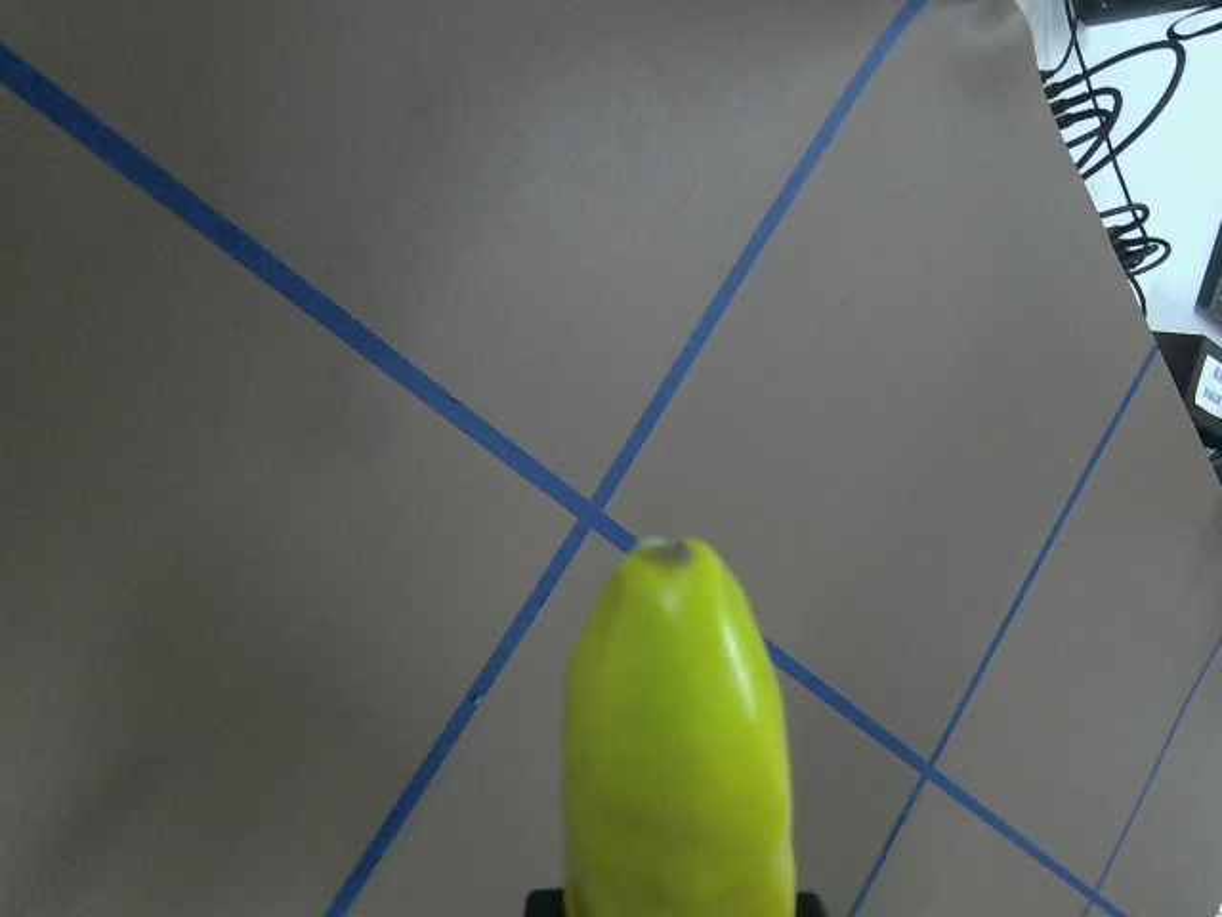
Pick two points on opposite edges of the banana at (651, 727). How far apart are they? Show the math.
Physical size ≈ 3.8 cm
Endpoints: (566, 727), (783, 727)
Apparent size = 783 − 566 = 217 px
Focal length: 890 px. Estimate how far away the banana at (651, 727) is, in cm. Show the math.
Distance = focal length × physical size / apparent size = 890 × 3.8 / 217 = 15.6 cm
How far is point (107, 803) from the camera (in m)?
0.34
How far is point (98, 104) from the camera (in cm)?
29.1
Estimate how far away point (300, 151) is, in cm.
32.9
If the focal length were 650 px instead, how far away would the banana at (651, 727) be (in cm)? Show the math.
Distance = focal length × physical size / apparent size = 650 × 3.8 / 217 = 11.4 cm
